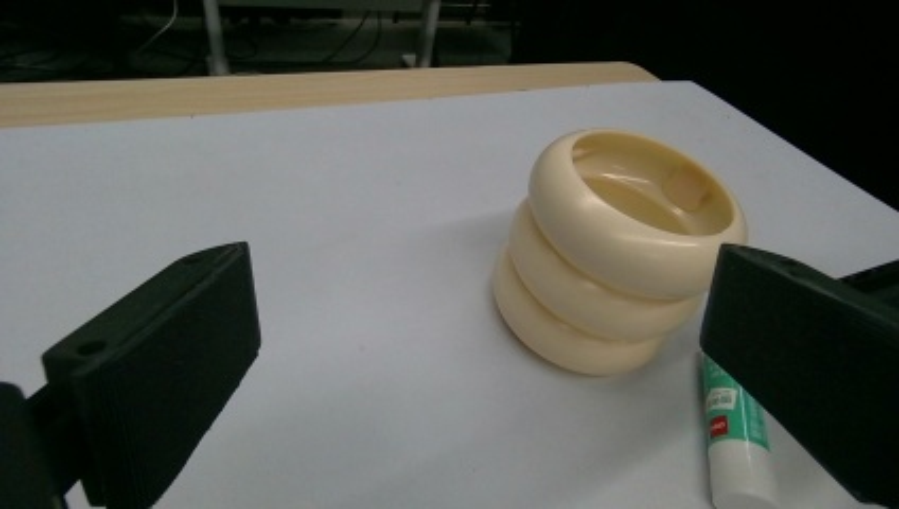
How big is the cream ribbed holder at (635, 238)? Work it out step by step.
Physical size ≈ 12.8 cm
Edge pixels: (534, 348), (676, 150)
Apparent size = sqrt((676 - 534)^2 + (348 - 150)^2) = 244 px
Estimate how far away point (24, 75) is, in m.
1.28
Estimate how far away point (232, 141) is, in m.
0.33
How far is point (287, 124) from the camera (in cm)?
35.5
